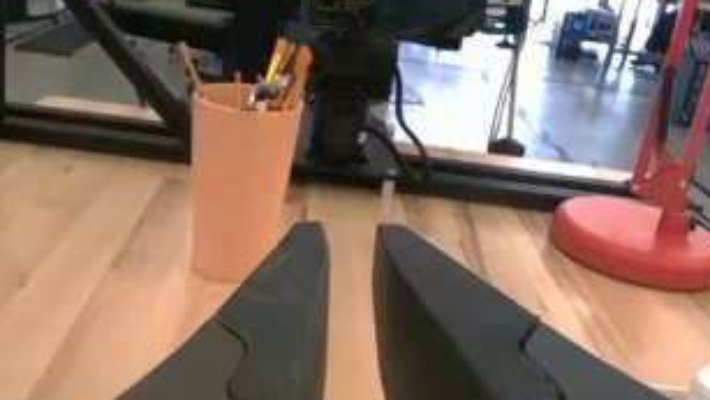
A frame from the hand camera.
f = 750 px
Of the surface at (366,179) and the surface at (618,8), which lies nearer to the camera? Tell me briefly.
The surface at (366,179) is in front.
Of the surface at (167,246) and the surface at (253,70), which lies nearer to the camera? Tell me briefly.
The surface at (167,246) is in front.
How far is the surface at (600,331) from where the picture was taken? I need it in inches. Tell me briefly.
21.8 inches.
So how far away from us is the surface at (644,308) in this picture? I need it in inches. Tell me briefly.
Looks like 23.7 inches.
Estimate depth: the surface at (364,267). I need it in inches. Tell me briefly.
Somewhere near 23.3 inches.
What's the as-the-crow-flies distance from the surface at (600,331) to the surface at (167,246)? I need it in inches. Tell me briefly.
Roughly 12.7 inches.
